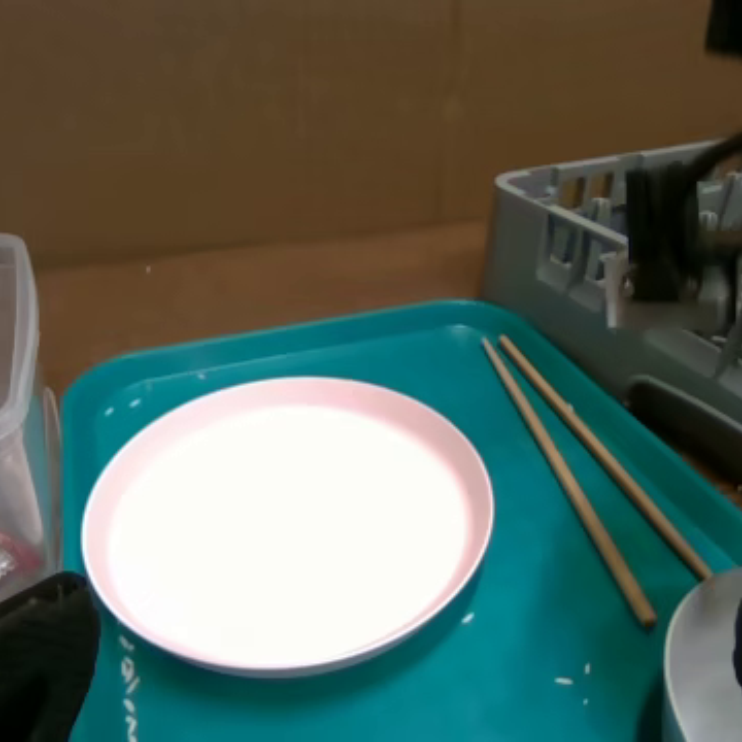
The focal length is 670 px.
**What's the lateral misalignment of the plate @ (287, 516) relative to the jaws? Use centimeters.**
left: 6 cm

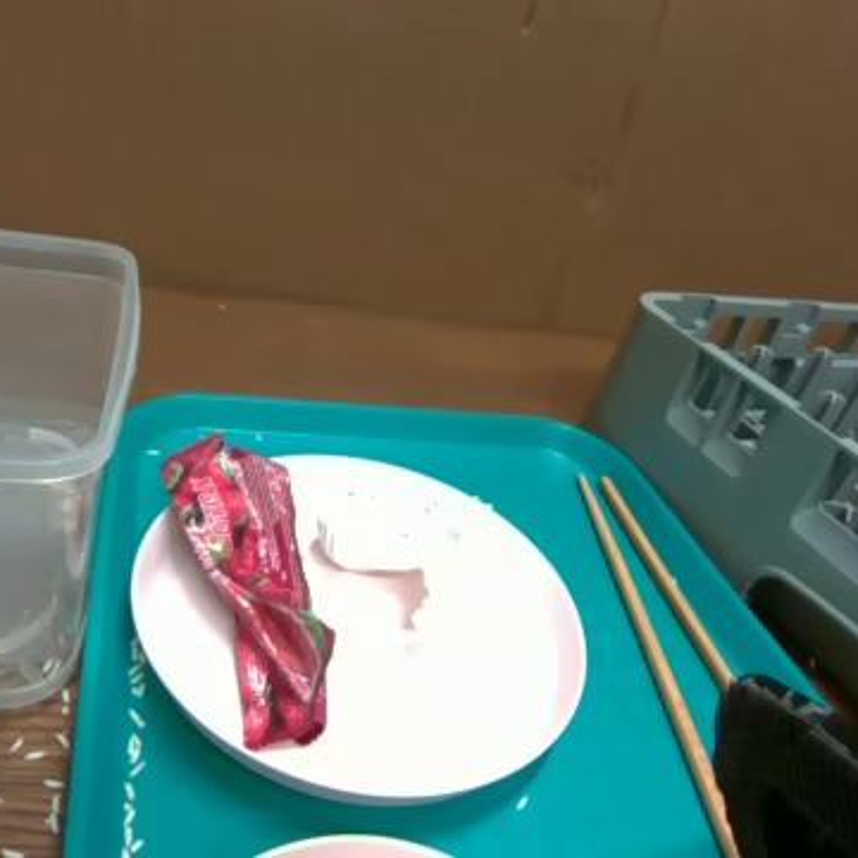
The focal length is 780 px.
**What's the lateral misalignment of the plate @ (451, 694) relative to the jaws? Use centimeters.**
right: 4 cm

